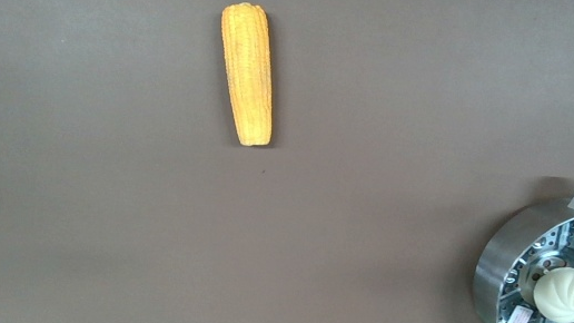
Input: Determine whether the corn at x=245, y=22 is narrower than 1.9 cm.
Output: No
